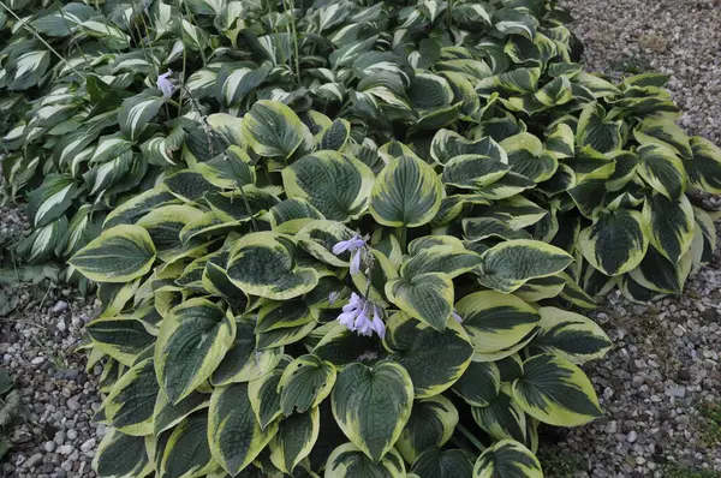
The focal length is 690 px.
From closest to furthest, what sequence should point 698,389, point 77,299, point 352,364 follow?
point 352,364 < point 698,389 < point 77,299

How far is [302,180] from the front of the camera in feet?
8.13

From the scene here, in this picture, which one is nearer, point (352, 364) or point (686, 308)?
point (352, 364)

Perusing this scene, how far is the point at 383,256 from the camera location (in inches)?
85.5

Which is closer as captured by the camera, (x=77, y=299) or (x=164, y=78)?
(x=164, y=78)

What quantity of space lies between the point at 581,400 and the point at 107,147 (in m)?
2.07

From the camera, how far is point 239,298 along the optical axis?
7.36 ft

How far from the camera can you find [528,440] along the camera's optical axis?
2.13 meters

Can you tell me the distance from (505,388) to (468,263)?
407mm

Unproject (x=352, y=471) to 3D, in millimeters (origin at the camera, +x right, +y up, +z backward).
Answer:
(-22, -645, -1917)

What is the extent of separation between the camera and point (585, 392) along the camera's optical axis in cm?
208

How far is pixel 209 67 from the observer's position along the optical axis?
3102mm

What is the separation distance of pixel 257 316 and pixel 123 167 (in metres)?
1.05

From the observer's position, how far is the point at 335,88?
2.91m

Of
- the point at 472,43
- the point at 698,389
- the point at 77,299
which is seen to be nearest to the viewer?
the point at 698,389

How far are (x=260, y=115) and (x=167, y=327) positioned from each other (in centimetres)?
97

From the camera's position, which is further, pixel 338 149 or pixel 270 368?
pixel 338 149

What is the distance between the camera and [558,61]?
11.0 ft

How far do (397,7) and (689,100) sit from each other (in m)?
1.56

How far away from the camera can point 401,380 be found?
1931mm

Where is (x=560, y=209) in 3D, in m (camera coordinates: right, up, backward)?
(0.78, 0.12, -2.71)

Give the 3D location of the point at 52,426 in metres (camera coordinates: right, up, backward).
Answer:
(-1.08, -0.66, -2.41)

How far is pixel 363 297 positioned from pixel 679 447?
1149 mm
